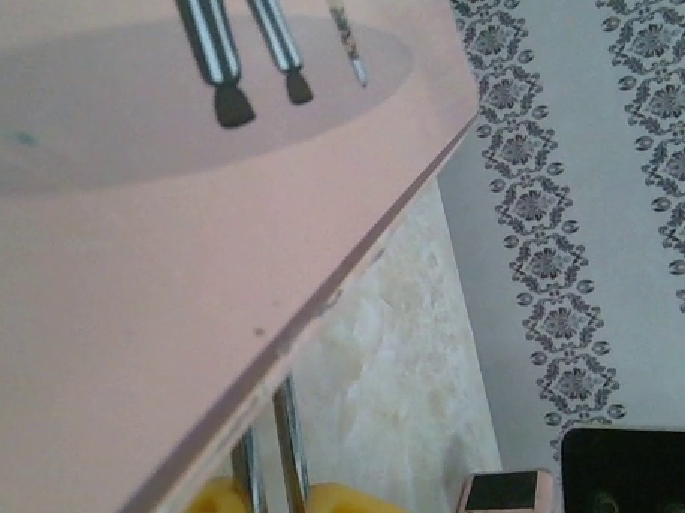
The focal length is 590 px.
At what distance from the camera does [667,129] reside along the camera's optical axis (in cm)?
57.3

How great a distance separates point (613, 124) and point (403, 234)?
0.970ft

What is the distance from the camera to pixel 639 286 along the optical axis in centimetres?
56.9

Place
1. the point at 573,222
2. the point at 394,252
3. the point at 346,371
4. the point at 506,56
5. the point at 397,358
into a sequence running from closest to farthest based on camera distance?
the point at 346,371 < the point at 397,358 < the point at 394,252 < the point at 573,222 < the point at 506,56

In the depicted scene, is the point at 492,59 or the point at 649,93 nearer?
the point at 649,93

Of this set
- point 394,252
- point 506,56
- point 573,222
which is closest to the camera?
point 394,252

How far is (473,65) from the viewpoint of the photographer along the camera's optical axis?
0.647m

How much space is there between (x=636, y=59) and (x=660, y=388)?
0.999 feet

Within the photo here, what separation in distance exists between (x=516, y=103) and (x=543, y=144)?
0.051m

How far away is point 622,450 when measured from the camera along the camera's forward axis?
152 mm

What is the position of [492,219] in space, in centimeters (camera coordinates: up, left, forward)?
(3.7, -15.2, 62.5)

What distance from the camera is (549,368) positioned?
59.1cm

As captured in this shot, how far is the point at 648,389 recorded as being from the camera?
21.98 inches

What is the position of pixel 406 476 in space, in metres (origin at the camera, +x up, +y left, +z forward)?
(-0.116, -0.033, 0.307)

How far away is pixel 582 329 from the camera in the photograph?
584 mm

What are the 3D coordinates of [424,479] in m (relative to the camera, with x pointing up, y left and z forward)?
(-0.126, -0.046, 0.331)

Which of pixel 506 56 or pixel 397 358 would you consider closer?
pixel 397 358

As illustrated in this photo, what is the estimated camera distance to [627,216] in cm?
57.9

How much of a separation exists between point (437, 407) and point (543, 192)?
304 millimetres

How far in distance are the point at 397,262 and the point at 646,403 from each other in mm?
325

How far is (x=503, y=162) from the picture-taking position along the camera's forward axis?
0.627 m

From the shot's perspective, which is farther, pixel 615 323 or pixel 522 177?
pixel 522 177

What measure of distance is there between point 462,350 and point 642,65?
32.3 cm
